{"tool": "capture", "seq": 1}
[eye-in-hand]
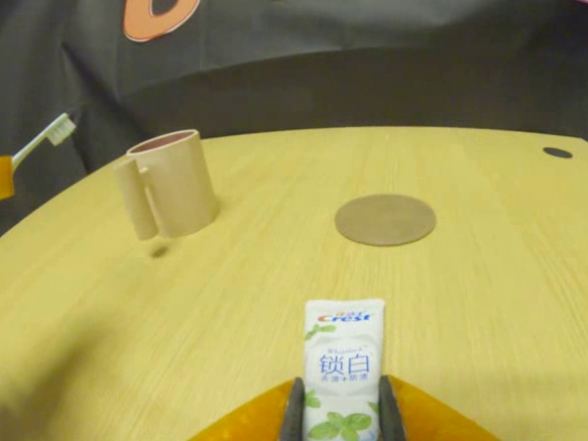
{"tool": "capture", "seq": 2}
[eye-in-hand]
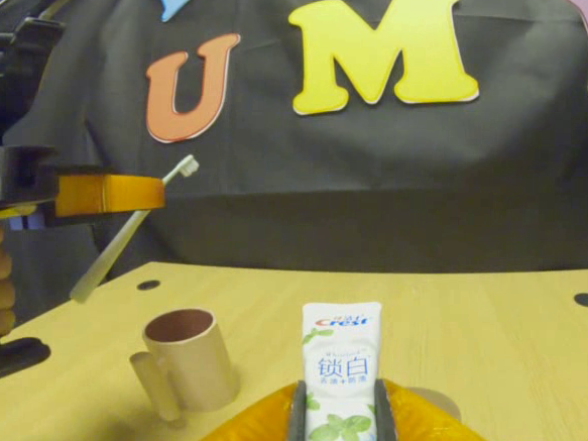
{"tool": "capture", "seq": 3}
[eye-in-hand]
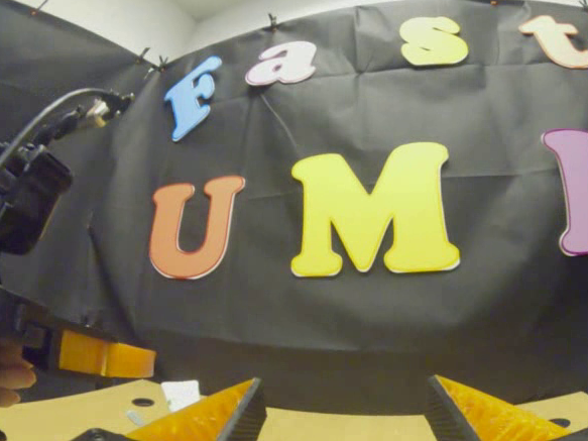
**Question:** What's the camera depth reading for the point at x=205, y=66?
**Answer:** 112.4 centimeters

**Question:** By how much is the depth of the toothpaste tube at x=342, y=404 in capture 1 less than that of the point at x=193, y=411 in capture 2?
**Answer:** 15.1 centimeters

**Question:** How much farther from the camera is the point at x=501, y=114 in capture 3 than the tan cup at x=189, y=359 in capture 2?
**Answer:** 35.4 centimeters

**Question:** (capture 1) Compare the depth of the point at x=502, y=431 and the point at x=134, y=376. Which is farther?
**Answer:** the point at x=134, y=376

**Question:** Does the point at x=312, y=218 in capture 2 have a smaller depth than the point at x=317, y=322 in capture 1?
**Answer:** no

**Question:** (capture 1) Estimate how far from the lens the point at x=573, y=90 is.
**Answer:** 40.0 centimeters

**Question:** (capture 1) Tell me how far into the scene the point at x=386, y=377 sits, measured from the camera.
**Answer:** 12.6 centimeters

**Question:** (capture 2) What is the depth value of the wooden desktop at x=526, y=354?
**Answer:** 27.2 centimeters

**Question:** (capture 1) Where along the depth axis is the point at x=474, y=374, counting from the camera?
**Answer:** 13.7 centimeters

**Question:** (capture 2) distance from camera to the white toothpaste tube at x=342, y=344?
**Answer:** 13.5 centimeters

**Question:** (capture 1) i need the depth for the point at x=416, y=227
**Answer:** 27.9 centimeters

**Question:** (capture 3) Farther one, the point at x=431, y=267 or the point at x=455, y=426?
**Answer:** the point at x=431, y=267

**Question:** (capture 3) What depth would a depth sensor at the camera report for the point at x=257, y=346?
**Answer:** 65.5 centimeters

